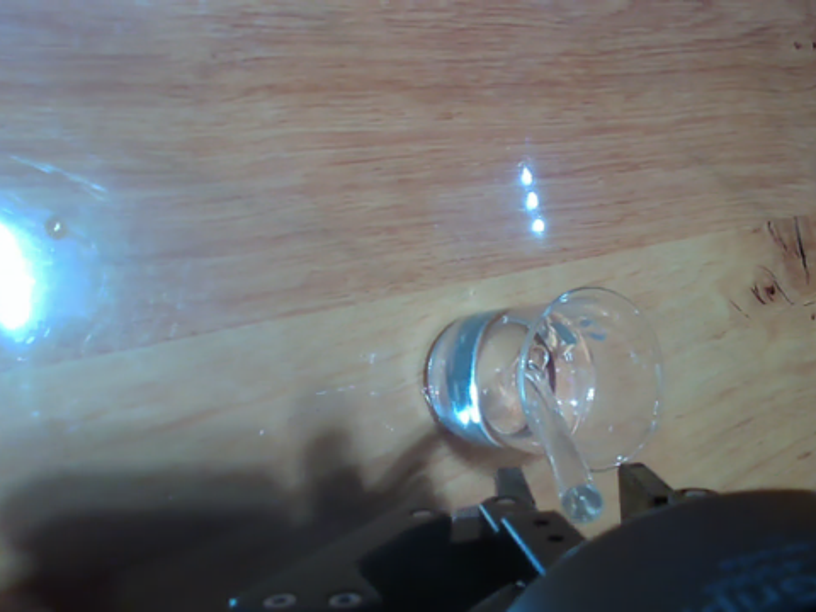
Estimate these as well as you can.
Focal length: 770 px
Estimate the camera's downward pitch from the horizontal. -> 66 degrees
